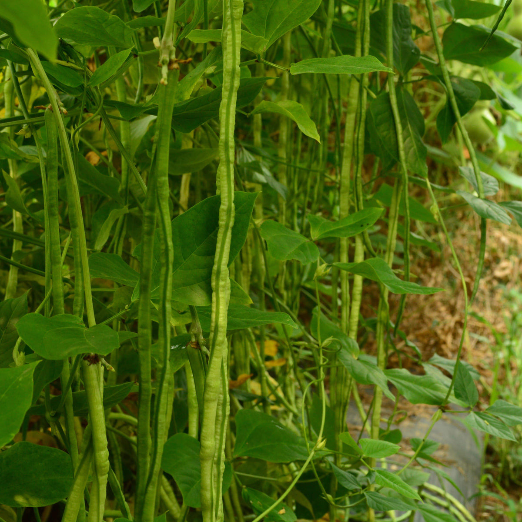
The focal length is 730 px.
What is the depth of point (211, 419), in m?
0.630
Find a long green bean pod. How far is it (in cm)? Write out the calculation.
Position in the image: (145, 345)
Opposite edges: (138, 512), (151, 175)
Span in the image = √((151 - 138)² + (512 - 175)²) = 337 px
True span ≈ 28.9 cm
Depth = focal length × true span / span in the image = 730 × 28.9 / 337 = 62.6 cm
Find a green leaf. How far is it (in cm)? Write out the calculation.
Position in the image: (200, 248)
Opposite edges: (155, 298), (239, 192)
Span in the image = √((239 - 155)² + (298 - 192)²) = 135 px
True span ≈ 12.2 cm
Depth = focal length × true span / span in the image = 730 × 12.2 / 135 = 66.0 cm
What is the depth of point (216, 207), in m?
0.656
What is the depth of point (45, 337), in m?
0.592
